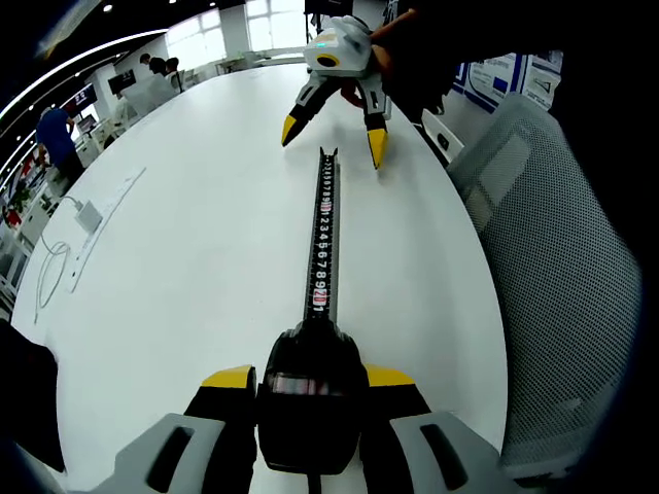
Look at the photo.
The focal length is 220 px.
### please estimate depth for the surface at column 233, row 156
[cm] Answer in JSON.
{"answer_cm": 31.0}

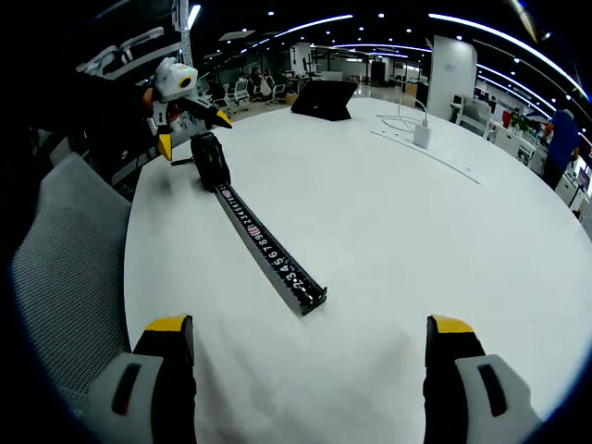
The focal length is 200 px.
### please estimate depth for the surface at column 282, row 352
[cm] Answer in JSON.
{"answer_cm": 12.7}

